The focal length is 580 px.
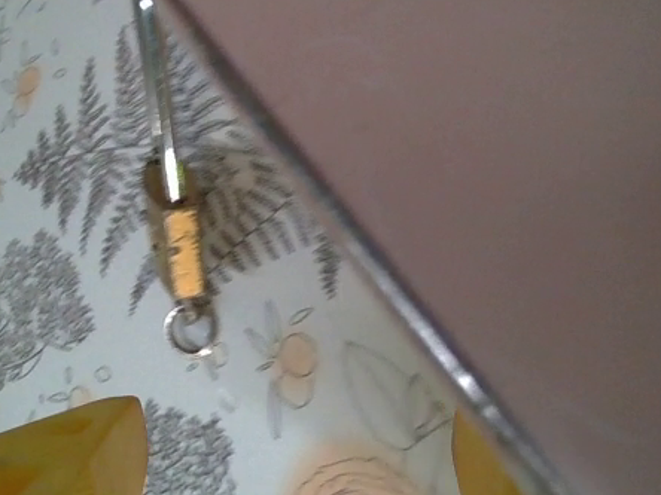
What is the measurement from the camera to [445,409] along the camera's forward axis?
0.125 meters

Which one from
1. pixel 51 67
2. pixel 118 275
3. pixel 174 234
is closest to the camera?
pixel 174 234

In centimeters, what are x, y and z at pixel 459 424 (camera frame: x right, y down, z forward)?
(2.0, 2.8, 9.5)

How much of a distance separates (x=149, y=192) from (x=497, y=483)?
4.28 inches

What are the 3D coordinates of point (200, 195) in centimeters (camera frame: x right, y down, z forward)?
(-3.7, -1.5, 16.4)

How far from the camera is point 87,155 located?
18.9cm

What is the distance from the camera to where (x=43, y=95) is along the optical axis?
0.205 meters

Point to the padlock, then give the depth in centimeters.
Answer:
[177,246], 14.7 centimeters

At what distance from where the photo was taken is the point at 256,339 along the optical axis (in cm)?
14.9

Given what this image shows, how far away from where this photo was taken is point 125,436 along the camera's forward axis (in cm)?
8.5

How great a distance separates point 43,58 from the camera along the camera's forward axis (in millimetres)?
208

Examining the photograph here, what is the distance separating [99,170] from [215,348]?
7.5 cm

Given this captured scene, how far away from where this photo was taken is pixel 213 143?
163 mm

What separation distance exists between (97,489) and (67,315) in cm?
12.6

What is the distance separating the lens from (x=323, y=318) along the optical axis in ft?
0.463

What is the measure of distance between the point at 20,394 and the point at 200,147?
0.107m

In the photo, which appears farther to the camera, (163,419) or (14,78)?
(14,78)

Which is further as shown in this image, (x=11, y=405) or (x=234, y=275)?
(x=11, y=405)
